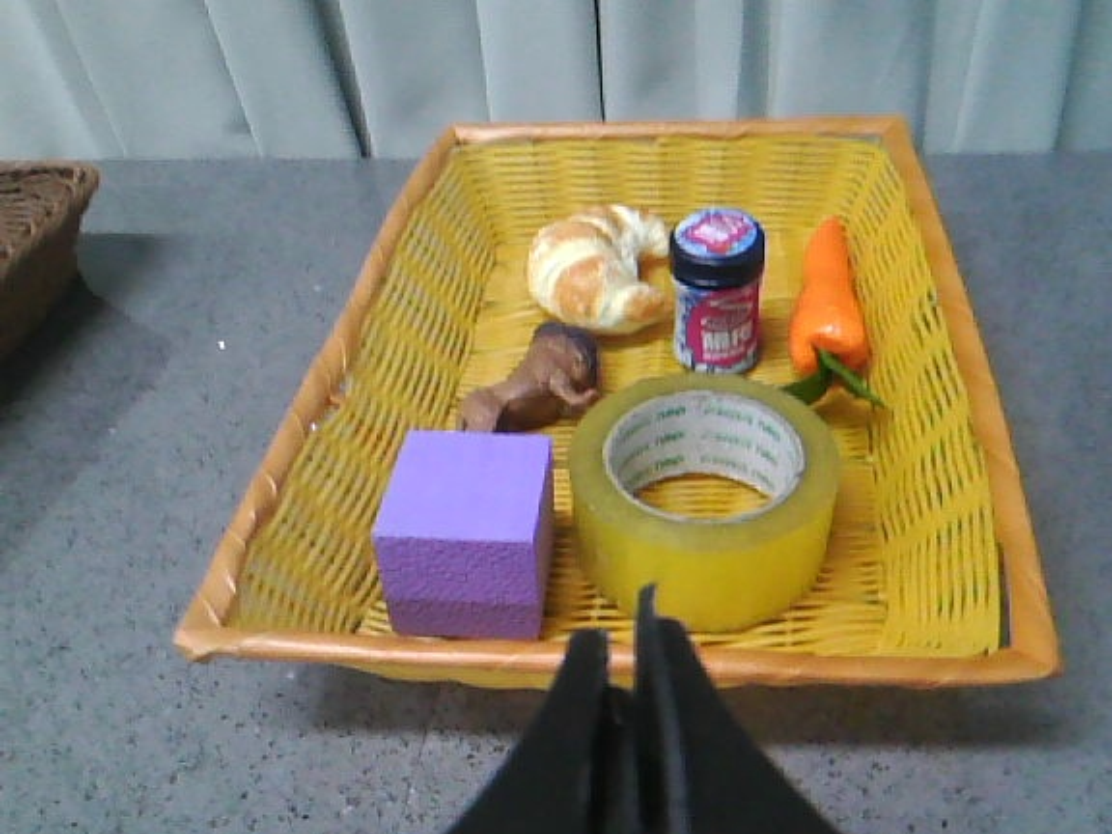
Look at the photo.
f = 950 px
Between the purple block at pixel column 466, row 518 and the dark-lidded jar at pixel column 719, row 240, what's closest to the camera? The purple block is closer.
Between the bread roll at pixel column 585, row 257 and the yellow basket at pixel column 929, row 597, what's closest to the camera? The yellow basket is closer.
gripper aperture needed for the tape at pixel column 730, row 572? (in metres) 0.101 m, roughly.
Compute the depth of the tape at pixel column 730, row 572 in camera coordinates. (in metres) The camera is 0.353 m from the tape at pixel column 730, row 572.
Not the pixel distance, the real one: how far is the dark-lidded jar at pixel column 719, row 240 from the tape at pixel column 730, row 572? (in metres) They're about 0.183 m apart.
